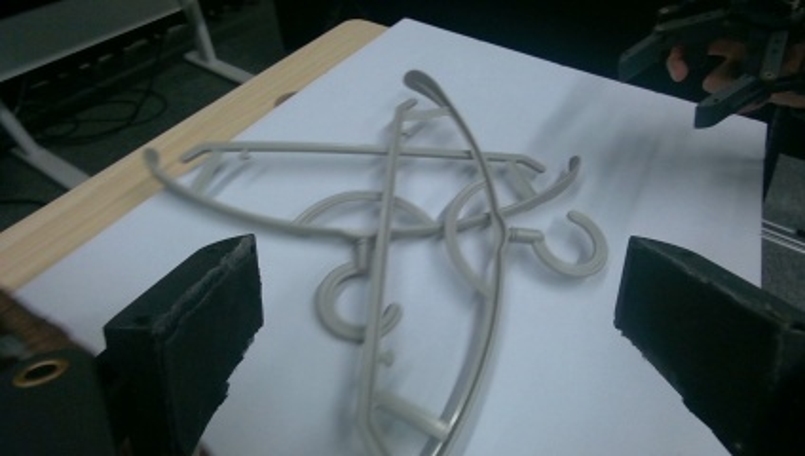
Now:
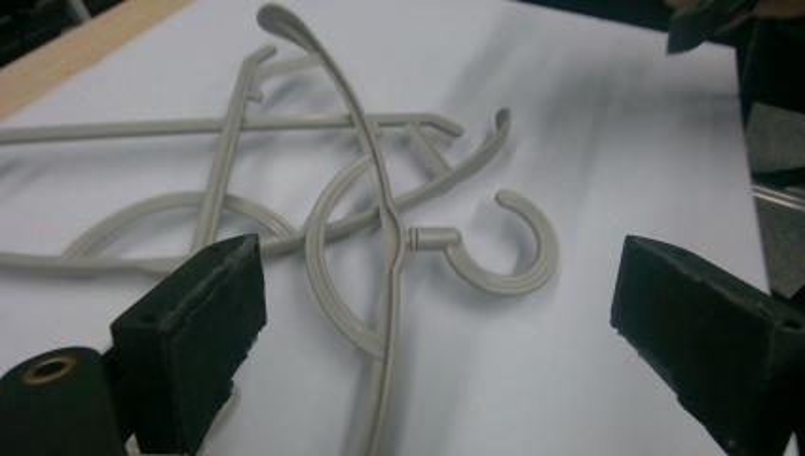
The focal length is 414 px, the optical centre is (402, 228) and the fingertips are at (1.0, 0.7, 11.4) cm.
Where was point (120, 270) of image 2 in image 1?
[327, 233]
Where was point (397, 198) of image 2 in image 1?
[502, 208]
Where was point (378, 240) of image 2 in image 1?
[488, 233]
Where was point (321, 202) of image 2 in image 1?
[453, 206]
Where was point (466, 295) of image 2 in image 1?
[544, 274]
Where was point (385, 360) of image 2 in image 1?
[495, 302]
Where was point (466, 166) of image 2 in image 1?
[547, 192]
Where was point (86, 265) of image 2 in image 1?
[307, 227]
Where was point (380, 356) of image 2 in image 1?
[492, 299]
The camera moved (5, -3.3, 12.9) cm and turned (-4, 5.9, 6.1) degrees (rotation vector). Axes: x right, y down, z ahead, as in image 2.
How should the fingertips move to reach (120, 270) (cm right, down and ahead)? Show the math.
In image 1: (327, 233)
Lens distortion: small
Corrected for the turn = (327, 233) rotated by (4, -5.9, -6.1) degrees = (281, 214)
Disparity in x = 281 - 120 = 161 px
Pixels from centre = 281 - 402 = -121 px
Depth = (focal length · move right - pixels from centre · move ahead) / disparity = (414 · 5 - (-121) · 12.9) / 161 = (2070 - (-1560.9)) / 161 = 3630.9 / 161 = 22.6 cm
Right of the camera ≈ -15.6 cm
Down from the camera ≈ 2.3 cm
Offset = (right, down, depth) - fingertips = (-15.6, 2.3, 22.6) - (1.0, 0.7, 11.4) = (-16.6, 1.6, 11.2) cm
Between the fingers? no
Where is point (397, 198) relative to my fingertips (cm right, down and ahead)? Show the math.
In image 1: (502, 208)
Lens distortion: small
Corrected for the turn = (502, 208) rotated by (4, -5.9, -6.1) degrees = (454, 171)
Disparity in x = 454 - 397 = 57 px
Pixels from centre = 454 - 402 = 52 px
Depth = (focal length · move right - pixels from centre · move ahead) / disparity = (414 · 5 - 52 · 12.9) / 57 = (2070 - 670.8) / 57 = 1399.2 / 57 = 24.5 cm
Right of the camera = (x - centre x) · depth / focal length = (397 - 402) · 24.5 / 414 = -0.3 cm
Down from the camera = (y - centre y) · depth / focal length = (198 - 228) · 24.5 / 414 = -1.8 cm
Offset = (right, down, depth) - fingertips = (-0.3, -1.8, 24.5) - (1.0, 0.7, 11.4) = (-1.3, -2.5, 13.1) cm
Between the fingers? no
